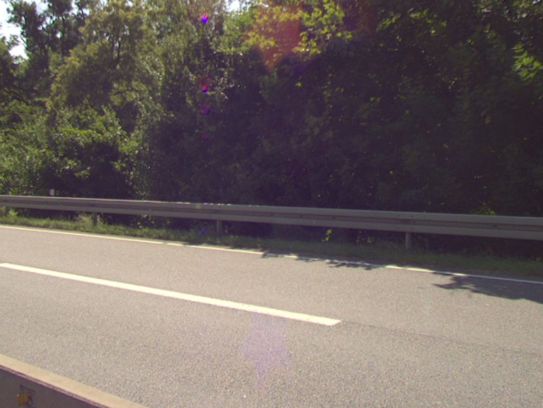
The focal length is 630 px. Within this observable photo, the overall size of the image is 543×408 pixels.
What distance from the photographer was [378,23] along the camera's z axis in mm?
14247

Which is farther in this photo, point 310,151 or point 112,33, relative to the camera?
point 112,33

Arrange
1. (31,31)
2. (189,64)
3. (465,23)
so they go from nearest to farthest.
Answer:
(465,23)
(189,64)
(31,31)

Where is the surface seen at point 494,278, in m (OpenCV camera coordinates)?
(2.90, 0.93, 8.77)

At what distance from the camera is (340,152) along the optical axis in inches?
506

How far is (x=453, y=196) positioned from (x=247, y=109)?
5.51m

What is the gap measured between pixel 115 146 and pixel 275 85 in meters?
7.56

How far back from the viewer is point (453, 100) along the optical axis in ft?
43.5

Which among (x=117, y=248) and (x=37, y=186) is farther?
(x=37, y=186)

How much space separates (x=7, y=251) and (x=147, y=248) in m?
2.64

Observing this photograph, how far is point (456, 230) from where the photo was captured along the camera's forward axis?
32.5ft

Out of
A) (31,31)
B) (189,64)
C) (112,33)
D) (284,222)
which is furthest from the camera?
(31,31)

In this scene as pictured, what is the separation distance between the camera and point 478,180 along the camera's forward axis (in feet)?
41.3

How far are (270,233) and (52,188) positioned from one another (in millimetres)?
9644

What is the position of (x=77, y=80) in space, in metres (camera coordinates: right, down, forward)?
(-7.22, -4.49, 22.66)

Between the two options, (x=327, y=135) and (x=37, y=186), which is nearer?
(x=327, y=135)

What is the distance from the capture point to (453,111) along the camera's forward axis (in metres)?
13.1

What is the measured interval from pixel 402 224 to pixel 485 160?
2.82 metres

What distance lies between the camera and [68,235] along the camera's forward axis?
46.4 feet

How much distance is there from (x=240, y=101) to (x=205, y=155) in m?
1.59

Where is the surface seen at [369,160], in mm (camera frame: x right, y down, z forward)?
(1953, -855, 13048)

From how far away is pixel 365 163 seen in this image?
43.0 feet

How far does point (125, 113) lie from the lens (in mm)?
23359
